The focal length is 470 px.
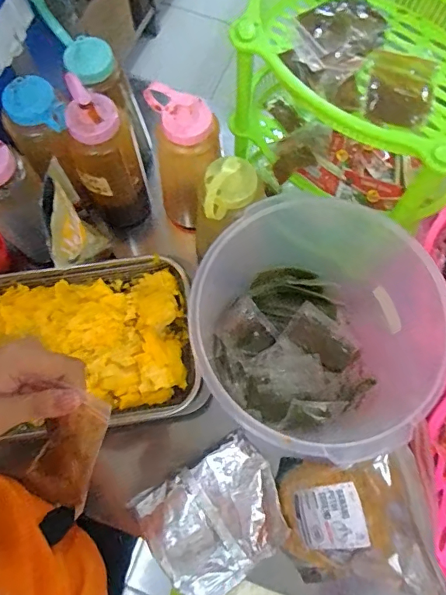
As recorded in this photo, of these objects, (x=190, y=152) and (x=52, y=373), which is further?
(x=190, y=152)

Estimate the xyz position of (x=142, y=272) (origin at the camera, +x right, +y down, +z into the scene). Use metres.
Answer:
(-0.112, -0.034, 0.647)

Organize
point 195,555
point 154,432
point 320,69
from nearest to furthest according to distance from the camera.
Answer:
point 320,69
point 195,555
point 154,432

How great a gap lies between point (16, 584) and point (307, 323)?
0.42 m

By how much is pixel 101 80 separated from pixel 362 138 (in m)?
0.33

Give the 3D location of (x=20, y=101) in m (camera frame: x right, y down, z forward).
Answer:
(-0.237, -0.230, 0.537)

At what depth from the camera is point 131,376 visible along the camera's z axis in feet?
1.91

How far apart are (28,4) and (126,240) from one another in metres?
0.35

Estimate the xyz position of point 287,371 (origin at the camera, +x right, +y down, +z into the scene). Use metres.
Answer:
(0.084, 0.096, 0.610)

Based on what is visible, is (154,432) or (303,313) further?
(154,432)

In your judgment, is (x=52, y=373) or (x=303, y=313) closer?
(x=52, y=373)

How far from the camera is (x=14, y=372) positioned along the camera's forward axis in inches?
12.90

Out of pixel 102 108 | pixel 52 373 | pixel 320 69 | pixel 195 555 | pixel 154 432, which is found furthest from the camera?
pixel 154 432

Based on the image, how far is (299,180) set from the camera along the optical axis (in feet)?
1.79

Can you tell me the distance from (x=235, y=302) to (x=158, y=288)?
0.365 ft

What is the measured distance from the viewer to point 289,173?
0.55m

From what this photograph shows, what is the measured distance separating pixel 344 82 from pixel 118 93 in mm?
292

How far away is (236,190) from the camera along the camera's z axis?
0.49m

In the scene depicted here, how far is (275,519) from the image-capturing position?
1.842 feet

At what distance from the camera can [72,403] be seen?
0.33m

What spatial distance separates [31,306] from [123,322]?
0.388ft

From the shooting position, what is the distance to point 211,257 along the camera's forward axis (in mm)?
464

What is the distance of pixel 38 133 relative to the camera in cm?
54.9
